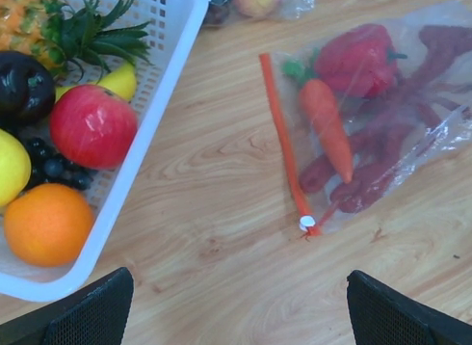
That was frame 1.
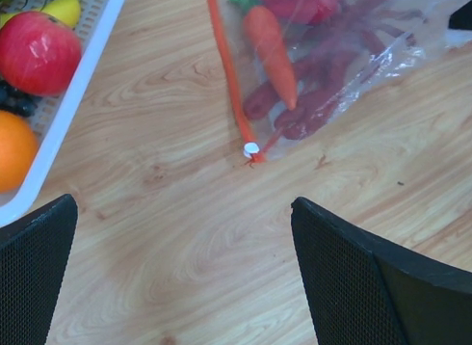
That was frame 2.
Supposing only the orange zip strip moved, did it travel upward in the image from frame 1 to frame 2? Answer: yes
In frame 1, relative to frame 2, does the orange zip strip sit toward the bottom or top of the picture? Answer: bottom
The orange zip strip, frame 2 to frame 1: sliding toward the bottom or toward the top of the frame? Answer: toward the bottom
